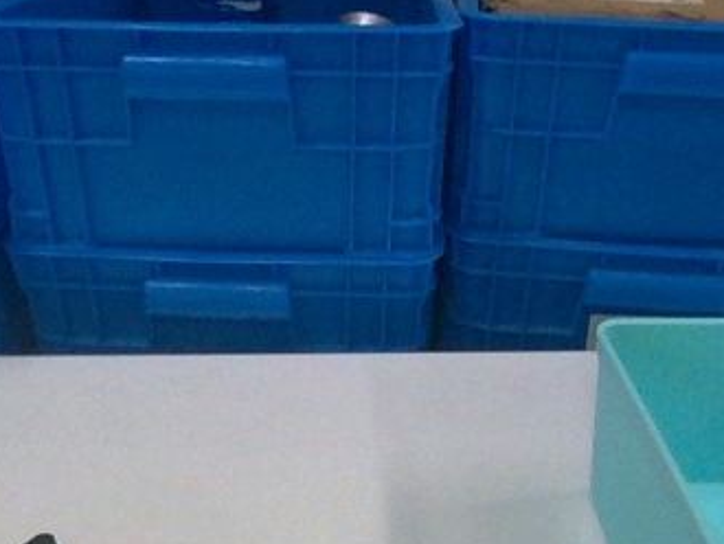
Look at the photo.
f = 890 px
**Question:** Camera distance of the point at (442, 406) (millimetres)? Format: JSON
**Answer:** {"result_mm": 550}

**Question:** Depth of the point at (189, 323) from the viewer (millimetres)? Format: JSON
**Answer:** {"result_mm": 651}

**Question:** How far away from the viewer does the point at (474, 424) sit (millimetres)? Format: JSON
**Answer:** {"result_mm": 534}

